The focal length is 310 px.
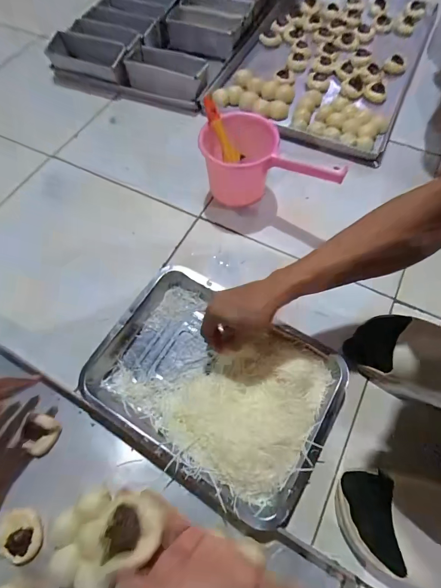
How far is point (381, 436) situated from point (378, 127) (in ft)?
2.160

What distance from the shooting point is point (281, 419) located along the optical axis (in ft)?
1.410

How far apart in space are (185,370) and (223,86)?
0.697 metres

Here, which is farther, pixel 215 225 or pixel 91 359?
pixel 215 225

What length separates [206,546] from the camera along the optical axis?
27.7cm

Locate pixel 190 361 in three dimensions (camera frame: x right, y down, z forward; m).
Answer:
(-0.048, 0.109, 0.502)

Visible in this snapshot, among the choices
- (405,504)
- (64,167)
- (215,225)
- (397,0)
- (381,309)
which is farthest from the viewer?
(397,0)

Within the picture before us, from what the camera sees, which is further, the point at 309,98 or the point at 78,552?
the point at 309,98

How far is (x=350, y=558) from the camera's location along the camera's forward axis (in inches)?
15.36

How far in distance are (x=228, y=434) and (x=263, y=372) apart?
0.108 m

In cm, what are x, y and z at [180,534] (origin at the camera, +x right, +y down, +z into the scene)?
(-3.7, 22.4, 28.9)

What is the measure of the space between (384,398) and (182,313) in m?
0.344

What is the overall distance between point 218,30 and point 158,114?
0.842 feet

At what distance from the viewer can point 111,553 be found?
10.42 inches

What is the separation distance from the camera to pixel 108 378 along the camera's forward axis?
1.594 ft

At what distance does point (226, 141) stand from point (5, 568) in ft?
2.378

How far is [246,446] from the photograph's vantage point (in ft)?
1.354

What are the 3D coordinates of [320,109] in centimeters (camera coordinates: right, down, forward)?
(24.1, -44.3, 74.4)

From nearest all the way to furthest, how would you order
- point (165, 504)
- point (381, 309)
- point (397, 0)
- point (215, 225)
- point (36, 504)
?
point (165, 504)
point (36, 504)
point (381, 309)
point (215, 225)
point (397, 0)

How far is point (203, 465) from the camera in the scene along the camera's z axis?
1.350 ft

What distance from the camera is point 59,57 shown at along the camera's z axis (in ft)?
2.559

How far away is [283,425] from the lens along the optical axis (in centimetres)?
42.6

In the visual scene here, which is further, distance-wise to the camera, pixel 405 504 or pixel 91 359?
pixel 91 359
